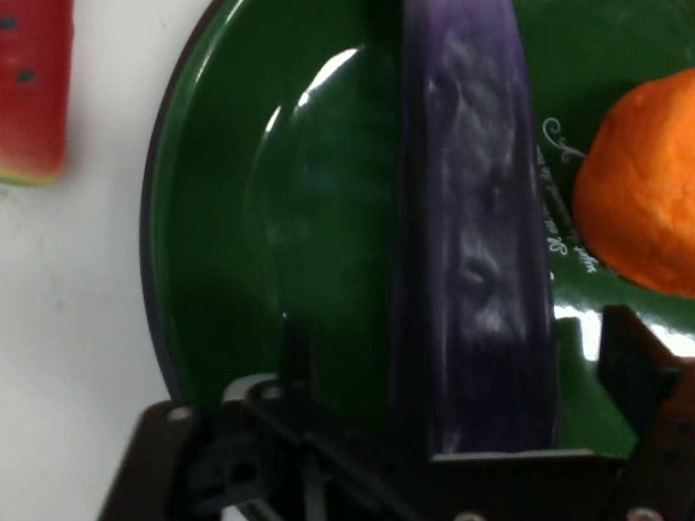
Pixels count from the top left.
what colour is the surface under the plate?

white or light grey

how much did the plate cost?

i can't tell its price from a photo.

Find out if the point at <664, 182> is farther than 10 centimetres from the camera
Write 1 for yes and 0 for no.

1

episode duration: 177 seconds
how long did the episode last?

177 seconds

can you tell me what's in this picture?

a long dark purple object that looks like an eggplant and a rounded orange thing are on a shiny green plate on a white surface, with a red watermelon-like piece off to the side and black gripper parts at the bottom.

